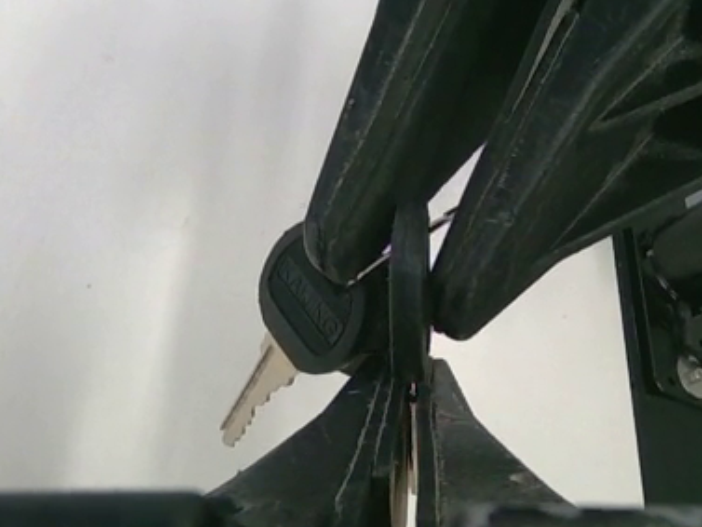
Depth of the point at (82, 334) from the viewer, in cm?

27.4cm

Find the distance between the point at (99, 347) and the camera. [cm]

27.5cm

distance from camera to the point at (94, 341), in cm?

27.6cm

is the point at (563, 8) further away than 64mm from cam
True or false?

true

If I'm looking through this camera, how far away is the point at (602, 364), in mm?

413mm

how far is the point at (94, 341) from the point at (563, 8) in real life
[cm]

22.2cm

